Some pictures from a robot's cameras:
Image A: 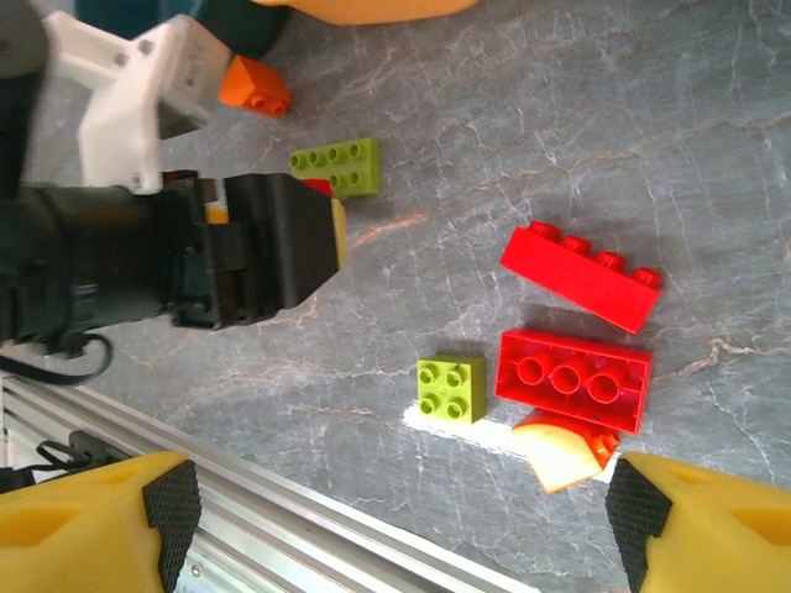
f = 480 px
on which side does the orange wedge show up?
right
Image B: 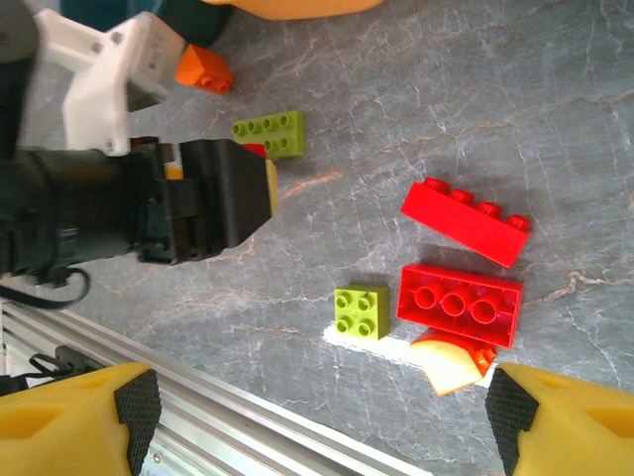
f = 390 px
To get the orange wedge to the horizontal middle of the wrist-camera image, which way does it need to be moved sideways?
left
